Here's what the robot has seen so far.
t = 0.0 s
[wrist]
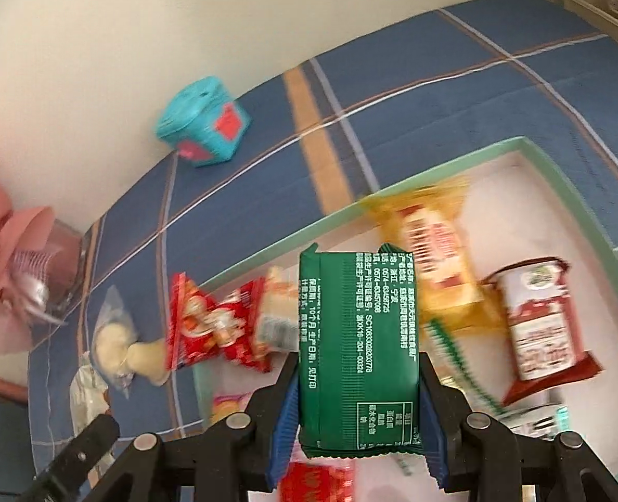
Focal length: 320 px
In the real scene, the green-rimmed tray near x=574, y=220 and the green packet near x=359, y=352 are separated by 17.4 centimeters, point to point.
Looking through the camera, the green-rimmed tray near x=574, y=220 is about 15.5 centimeters away.
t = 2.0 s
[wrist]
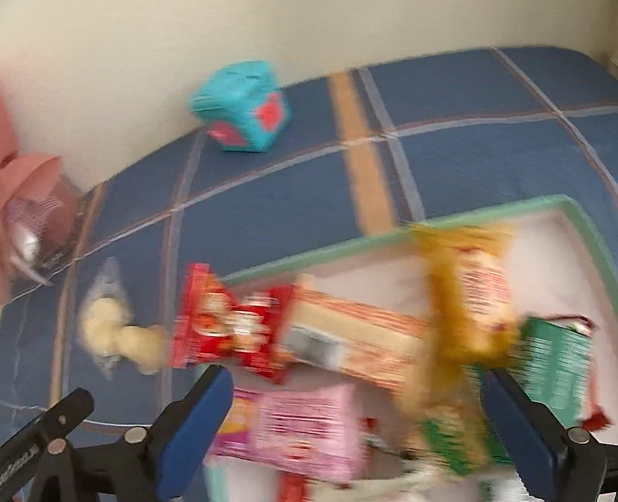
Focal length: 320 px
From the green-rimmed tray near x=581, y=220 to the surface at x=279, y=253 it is 24.2 centimeters.
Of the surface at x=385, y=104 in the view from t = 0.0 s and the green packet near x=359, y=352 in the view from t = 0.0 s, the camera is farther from the surface at x=385, y=104 in the view from t = 0.0 s.
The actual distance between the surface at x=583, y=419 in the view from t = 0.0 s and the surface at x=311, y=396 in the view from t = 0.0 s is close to 16.9 centimeters.
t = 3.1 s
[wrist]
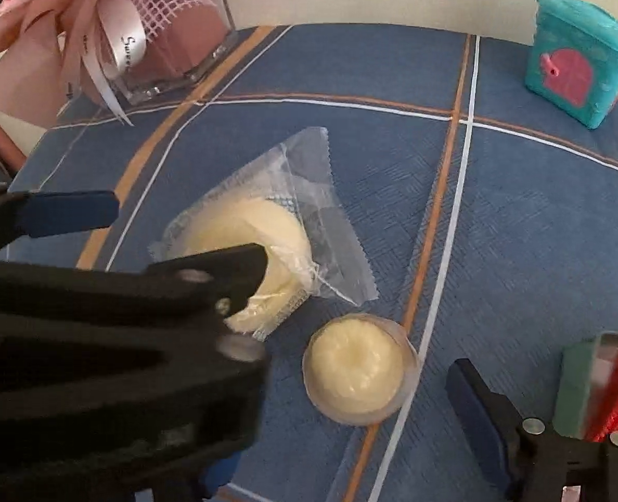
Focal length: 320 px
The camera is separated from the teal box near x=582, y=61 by 12.6 centimeters.
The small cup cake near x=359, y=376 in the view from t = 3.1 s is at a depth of 9.6 centimeters.
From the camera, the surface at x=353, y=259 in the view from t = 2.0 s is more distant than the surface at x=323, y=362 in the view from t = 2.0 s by 5.3 centimeters.
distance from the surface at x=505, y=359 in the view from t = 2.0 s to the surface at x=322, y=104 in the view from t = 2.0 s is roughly 34.0 centimeters
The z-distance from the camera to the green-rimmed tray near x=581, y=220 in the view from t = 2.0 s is 17.1 centimeters.
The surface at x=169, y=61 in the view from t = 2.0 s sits 34.8 centimeters from the camera.
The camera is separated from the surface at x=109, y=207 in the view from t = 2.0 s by 41.6 centimeters.
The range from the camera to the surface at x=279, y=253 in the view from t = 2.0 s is 26.8 centimeters.
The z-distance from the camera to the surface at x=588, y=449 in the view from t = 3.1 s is 4.7 centimeters.
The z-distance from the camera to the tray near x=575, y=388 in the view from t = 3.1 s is 8.2 centimeters.
